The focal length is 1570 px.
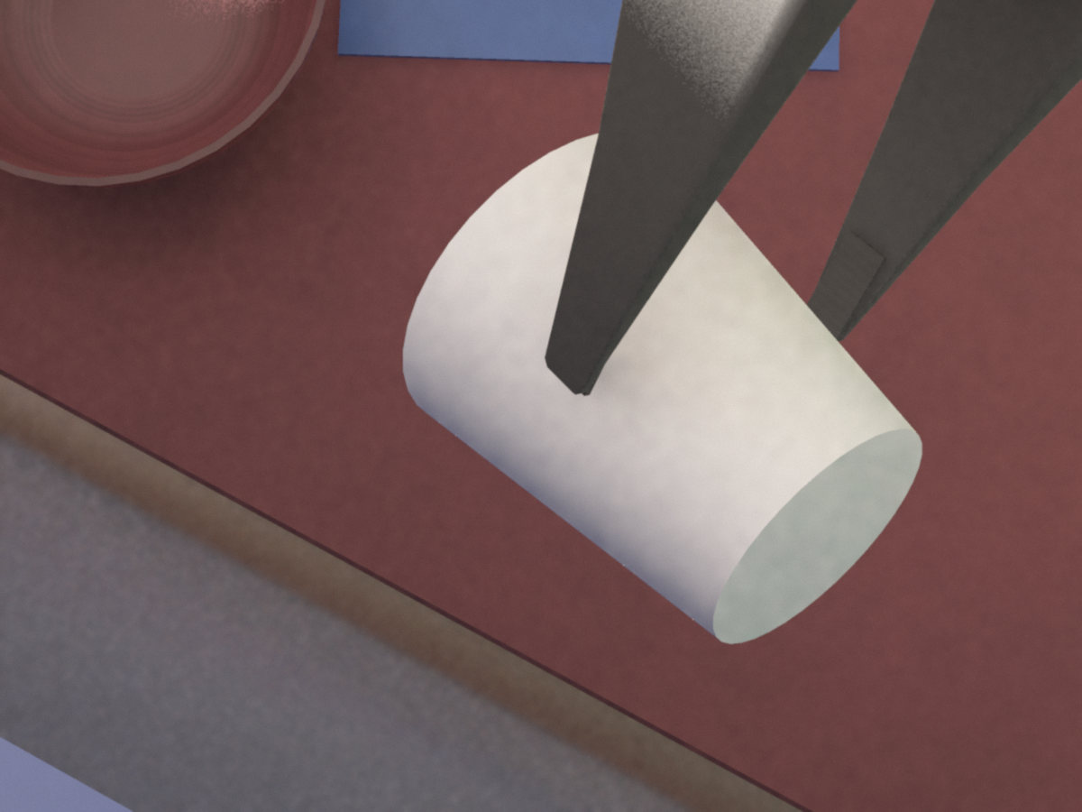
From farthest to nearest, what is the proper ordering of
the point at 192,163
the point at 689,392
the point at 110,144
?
the point at 110,144
the point at 192,163
the point at 689,392

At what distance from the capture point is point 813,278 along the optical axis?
2.051ft

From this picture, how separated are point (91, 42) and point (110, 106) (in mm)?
28

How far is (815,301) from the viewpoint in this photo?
39.5cm

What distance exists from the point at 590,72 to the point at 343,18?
10.2 cm

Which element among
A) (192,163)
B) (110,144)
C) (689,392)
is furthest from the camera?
(110,144)

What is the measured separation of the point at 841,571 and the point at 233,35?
1.232ft

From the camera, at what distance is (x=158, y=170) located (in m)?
0.568

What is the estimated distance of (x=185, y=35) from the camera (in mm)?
634

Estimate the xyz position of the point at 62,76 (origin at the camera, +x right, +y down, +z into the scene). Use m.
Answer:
(-0.193, -0.133, 0.631)

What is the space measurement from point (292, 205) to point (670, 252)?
355 millimetres

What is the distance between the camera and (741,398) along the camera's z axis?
330mm

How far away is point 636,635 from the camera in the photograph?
607mm

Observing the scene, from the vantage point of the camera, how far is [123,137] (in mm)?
621

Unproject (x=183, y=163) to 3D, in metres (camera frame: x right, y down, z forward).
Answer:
(-0.130, -0.088, 0.569)

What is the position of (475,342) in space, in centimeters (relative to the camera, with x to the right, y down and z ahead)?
(-1.5, -1.4, 35.5)

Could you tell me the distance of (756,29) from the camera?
265 millimetres

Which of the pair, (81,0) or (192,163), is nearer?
(192,163)

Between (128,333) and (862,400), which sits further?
(128,333)

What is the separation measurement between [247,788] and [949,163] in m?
0.225

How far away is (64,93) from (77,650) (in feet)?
1.372

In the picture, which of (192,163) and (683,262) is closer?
(683,262)

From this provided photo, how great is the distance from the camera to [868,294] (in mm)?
386
